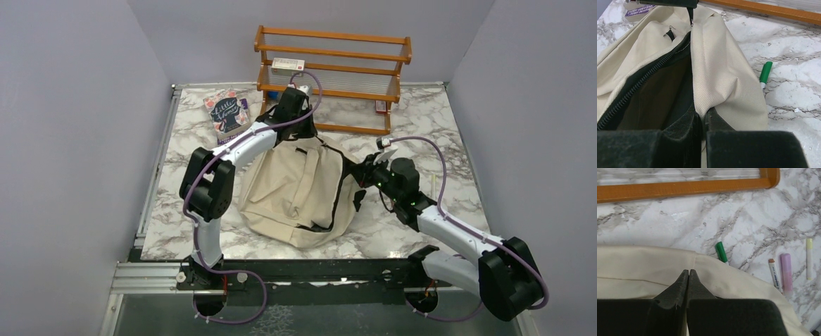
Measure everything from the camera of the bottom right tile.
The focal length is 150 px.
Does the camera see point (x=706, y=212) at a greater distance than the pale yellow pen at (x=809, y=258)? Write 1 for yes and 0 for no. 0
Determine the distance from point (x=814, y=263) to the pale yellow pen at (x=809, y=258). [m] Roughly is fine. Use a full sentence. As the crow flies, point (x=814, y=263) to the pale yellow pen at (x=809, y=258) is 0.04 m.
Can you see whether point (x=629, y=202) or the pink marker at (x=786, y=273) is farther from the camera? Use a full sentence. Out of point (x=629, y=202) and the pink marker at (x=786, y=273), the one further from the camera is the pink marker at (x=786, y=273).
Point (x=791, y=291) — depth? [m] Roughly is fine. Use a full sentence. Point (x=791, y=291) is at a depth of 0.41 m.
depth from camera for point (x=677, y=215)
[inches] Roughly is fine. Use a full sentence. Measured from the camera, point (x=677, y=215) is 10 in away.
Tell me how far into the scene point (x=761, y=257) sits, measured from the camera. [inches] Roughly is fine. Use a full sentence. Along the camera's viewing axis, point (x=761, y=257) is 15 in out.
